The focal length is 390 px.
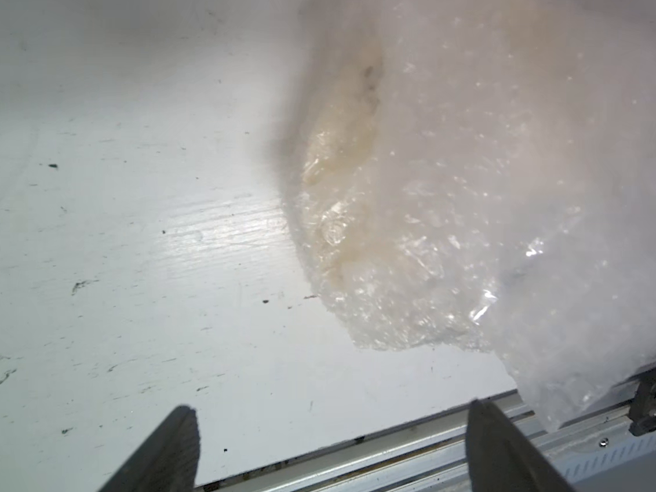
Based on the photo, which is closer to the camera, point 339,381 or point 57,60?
point 57,60

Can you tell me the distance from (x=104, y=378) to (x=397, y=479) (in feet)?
0.73

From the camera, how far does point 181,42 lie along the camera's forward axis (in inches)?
5.53

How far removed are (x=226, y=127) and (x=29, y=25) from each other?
71 mm

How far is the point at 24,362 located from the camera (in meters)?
0.19

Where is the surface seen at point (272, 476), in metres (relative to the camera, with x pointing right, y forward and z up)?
(-0.037, 0.274, -0.140)

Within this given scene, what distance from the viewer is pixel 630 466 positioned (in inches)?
16.19

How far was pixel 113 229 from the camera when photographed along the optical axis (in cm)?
16.8

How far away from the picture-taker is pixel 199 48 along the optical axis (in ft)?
0.47

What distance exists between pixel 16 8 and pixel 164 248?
9.6 centimetres

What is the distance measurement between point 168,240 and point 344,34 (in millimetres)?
113

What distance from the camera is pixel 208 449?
24.6 cm

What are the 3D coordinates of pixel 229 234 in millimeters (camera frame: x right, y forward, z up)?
(-46, 182, 6)

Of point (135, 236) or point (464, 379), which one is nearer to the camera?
point (135, 236)

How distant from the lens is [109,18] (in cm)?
13.2

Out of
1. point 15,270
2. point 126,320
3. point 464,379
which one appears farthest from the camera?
point 464,379

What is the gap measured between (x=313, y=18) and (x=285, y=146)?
1.97 inches

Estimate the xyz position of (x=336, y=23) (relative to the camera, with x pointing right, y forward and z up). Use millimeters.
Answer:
(4, 148, 84)

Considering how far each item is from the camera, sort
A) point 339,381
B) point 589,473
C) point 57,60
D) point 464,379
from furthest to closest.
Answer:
point 589,473
point 464,379
point 339,381
point 57,60

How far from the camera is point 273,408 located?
244 millimetres

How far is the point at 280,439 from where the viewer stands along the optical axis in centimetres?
25.8

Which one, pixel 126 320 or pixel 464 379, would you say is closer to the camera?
pixel 126 320

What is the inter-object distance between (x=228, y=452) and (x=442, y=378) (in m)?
0.14
